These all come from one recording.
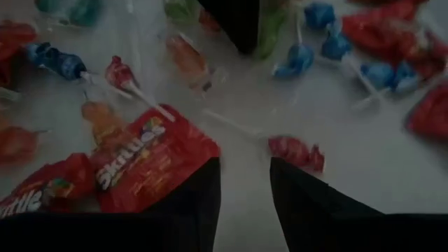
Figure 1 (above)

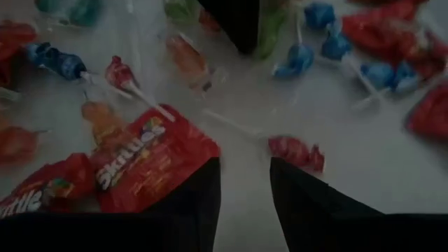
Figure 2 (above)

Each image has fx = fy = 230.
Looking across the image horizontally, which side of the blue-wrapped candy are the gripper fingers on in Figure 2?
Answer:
left
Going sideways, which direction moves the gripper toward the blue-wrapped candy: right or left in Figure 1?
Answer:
right
